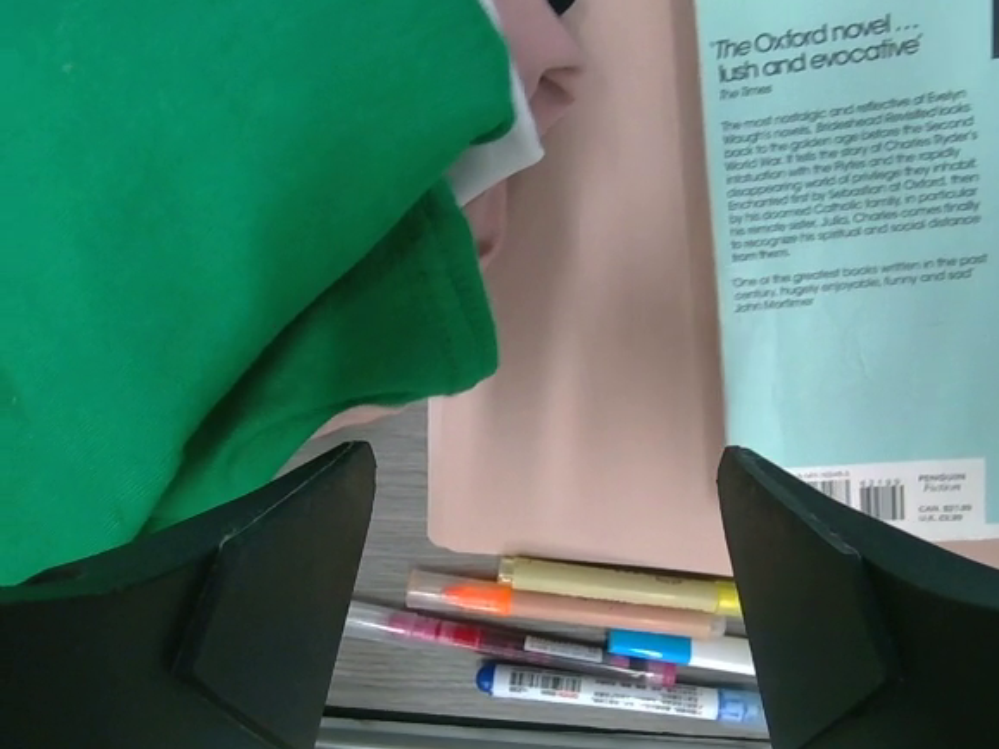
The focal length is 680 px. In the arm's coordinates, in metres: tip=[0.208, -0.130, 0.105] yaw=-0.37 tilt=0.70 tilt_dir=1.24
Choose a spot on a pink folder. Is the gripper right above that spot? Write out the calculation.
Pink folder: pixel (604, 314)
Where the gripper would land: (556, 389)
Offset right in the picture ≈ 0.016 m
Offset up in the picture ≈ 0.026 m
Picture right, in the arm's axes = (cos(yaw), sin(yaw)) = (cos(-0.37), sin(-0.37)) = (0.932, -0.362)
Picture up, in the arm's axes = (-sin(yaw), cos(yaw)) = (0.362, 0.932)
Move = offset right × picture right + offset up × picture up = 0.016 × (0.932, -0.362) + 0.026 × (0.362, 0.932) = (0.024, 0.018) m
Goal = tip + move = (0.208, -0.130) + (0.024, 0.018) = (0.232, -0.112) m
Distance to move = √(0.024² + 0.018²) = 0.030 m
Lined up (within 0.02 m)? 0.030 ≥ 0.02, so no
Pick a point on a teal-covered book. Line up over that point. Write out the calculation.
Teal-covered book: pixel (898, 228)
Where the gripper would land: (556, 389)
Offset right in the picture ≈ 0.097 m
Offset up in the picture ≈ 0.055 m
Picture right, in the arm's axes = (cos(yaw), sin(yaw)) = (cos(-0.37), sin(-0.37)) = (0.932, -0.362)
Picture up, in the arm's axes = (-sin(yaw), cos(yaw)) = (0.362, 0.932)
Move = offset right × picture right + offset up × picture up = 0.097 × (0.932, -0.362) + 0.055 × (0.362, 0.932) = (0.110, 0.016) m
Goal = tip + move = (0.208, -0.130) + (0.110, 0.016) = (0.318, -0.114) m
Distance to move = √(0.110² + 0.016²) = 0.111 m
Lined up already (within 0.02 m)? 0.111 ≥ 0.02, so no
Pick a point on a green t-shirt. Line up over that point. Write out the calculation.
Green t-shirt: pixel (225, 228)
Where the gripper would land: (556, 389)
Offset right in the picture ≈ -0.052 m
Offset up in the picture ≈ 0.049 m
Picture right, in the arm's axes = (cos(yaw), sin(yaw)) = (cos(-0.37), sin(-0.37)) = (0.932, -0.362)
Picture up, in the arm's axes = (-sin(yaw), cos(yaw)) = (0.362, 0.932)
Move = offset right × picture right + offset up × picture up = -0.052 × (0.932, -0.362) + 0.049 × (0.362, 0.932) = (-0.031, 0.064) m
Goal = tip + move = (0.208, -0.130) + (-0.031, 0.064) = (0.177, -0.066) m
Distance to move = √((-0.031)² + 0.064²) = 0.071 m
Lined up already (within 0.02 m)? 0.071 ≥ 0.02, so no
